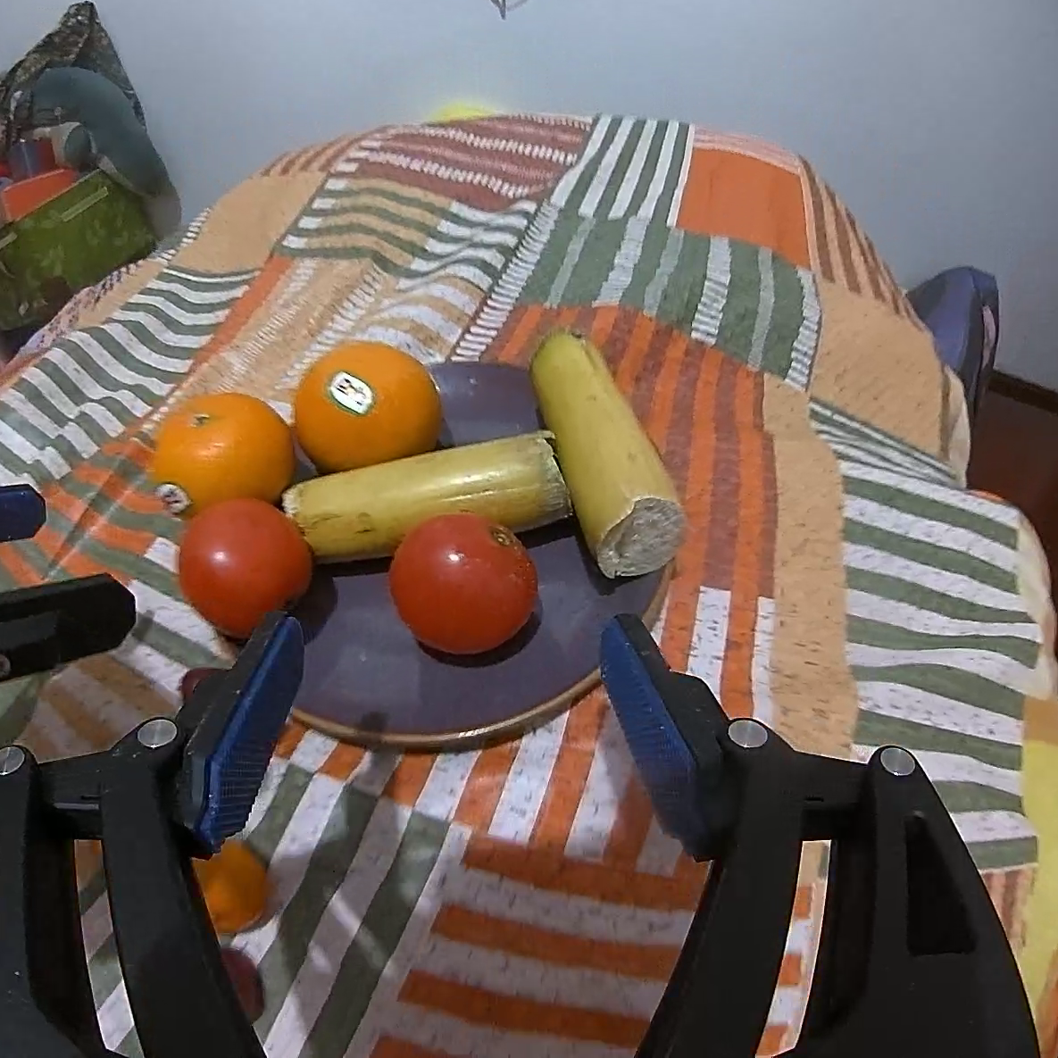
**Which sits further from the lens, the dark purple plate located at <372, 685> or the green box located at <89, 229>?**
green box

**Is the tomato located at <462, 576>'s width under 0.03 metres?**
No.

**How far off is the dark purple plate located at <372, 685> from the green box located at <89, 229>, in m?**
1.545

